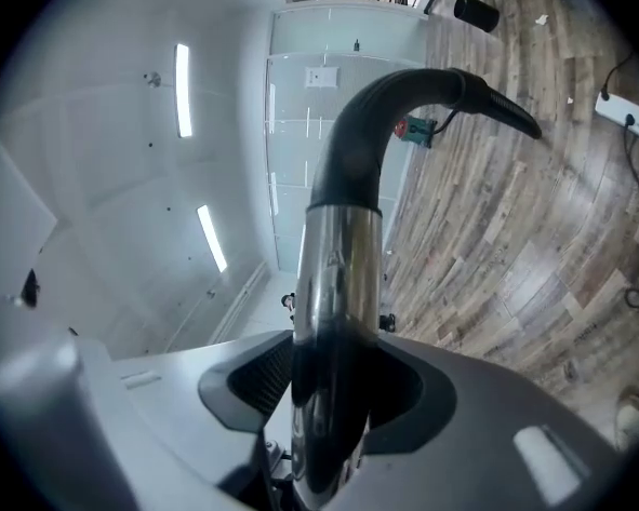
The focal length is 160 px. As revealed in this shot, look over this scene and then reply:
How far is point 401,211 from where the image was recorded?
2.413 metres

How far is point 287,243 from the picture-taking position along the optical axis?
3.651m

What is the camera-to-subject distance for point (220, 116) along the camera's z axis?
7.223ft

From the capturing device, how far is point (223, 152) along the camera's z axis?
2.638m

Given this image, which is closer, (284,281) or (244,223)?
(244,223)

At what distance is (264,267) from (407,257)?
11.073 feet

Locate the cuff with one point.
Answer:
(411, 90)

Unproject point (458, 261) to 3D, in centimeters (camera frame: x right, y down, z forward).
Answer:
(100.6, 4.9, 96.2)

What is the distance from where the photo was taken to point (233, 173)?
2872 mm

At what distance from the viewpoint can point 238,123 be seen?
89.75 inches

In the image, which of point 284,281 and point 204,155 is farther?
point 284,281

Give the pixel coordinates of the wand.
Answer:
(331, 338)

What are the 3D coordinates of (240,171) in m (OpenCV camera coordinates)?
(-1.546, -1.634, 2.824)

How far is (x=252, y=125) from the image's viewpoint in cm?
228.3

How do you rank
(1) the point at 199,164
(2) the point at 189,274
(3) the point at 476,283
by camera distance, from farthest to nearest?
(2) the point at 189,274
(1) the point at 199,164
(3) the point at 476,283

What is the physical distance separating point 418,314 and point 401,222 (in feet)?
4.931

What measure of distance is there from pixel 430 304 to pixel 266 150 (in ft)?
10.573

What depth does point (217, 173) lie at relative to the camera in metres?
2.932

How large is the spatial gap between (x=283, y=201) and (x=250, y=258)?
77.69 inches
